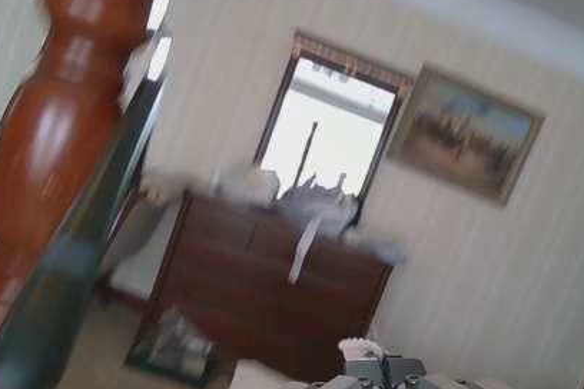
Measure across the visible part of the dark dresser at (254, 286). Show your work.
True span ≈ 113.9 cm
Endpoints: (164, 260), (370, 321)
Span in the image = √((370 − 164)² + (321 − 260)²) = 215 px
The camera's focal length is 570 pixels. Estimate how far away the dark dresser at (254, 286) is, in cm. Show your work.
Depth = focal length × true span ÷ span in the image = 570 × 113.9 ÷ 215 = 302.0 cm
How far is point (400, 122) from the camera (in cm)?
340.6
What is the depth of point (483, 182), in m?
3.488
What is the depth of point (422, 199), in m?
3.493
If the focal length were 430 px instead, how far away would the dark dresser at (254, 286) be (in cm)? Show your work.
Depth = focal length × true span ÷ span in the image = 430 × 113.9 ÷ 215 = 227.8 cm
